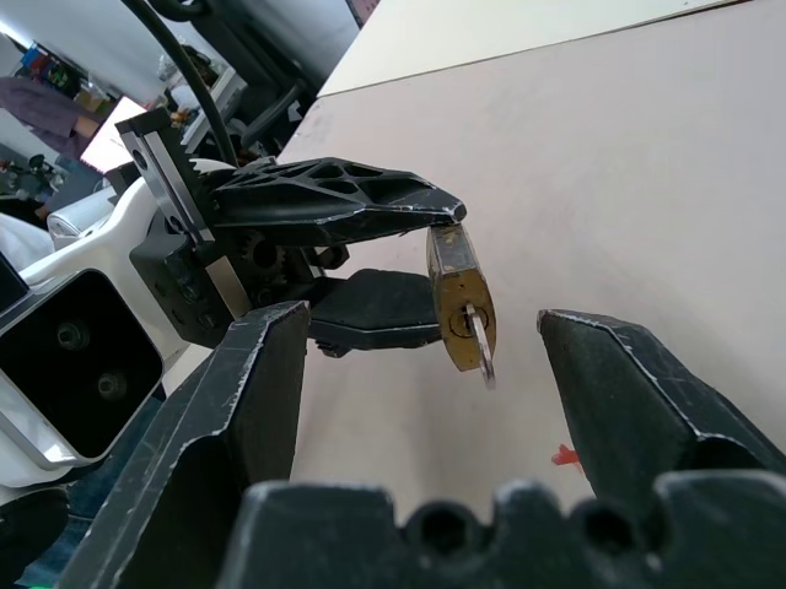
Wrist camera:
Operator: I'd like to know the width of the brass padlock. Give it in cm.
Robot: 1.1 centimetres
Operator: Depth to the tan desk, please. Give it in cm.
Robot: 23.4 centimetres
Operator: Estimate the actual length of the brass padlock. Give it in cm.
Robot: 3.1 centimetres
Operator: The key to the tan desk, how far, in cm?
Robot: 18.7 centimetres
